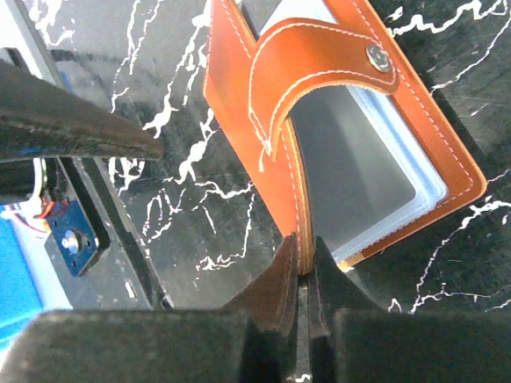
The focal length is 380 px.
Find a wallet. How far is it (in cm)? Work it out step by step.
Position in the image: (359, 163)
Opposite edges: (275, 11), (400, 239)
Apparent size = sqrt((400 - 275)**2 + (239 - 11)**2) = 260 px
Real size ~ 10.6 cm
Distance = focal length * real size / apparent size = 380 * 10.6 / 260 = 15.5 cm
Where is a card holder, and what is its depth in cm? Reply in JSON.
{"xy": [310, 55], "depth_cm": 9.8}
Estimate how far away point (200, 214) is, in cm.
21.6
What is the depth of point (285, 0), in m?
0.154
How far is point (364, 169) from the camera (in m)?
0.144
